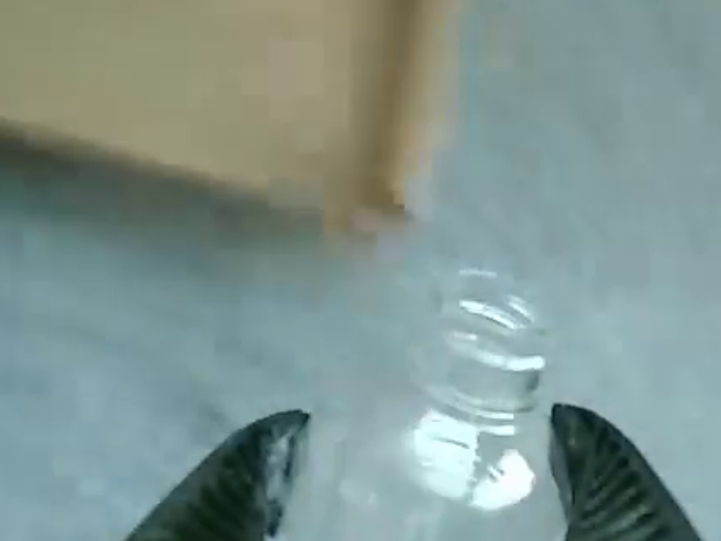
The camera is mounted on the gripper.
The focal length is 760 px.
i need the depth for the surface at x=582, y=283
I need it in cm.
25.7
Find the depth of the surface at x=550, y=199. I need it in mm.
257
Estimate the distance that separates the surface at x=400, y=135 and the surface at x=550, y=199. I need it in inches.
2.5
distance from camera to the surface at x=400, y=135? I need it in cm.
22.4
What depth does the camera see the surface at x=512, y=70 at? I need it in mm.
257
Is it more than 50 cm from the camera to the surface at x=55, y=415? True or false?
false
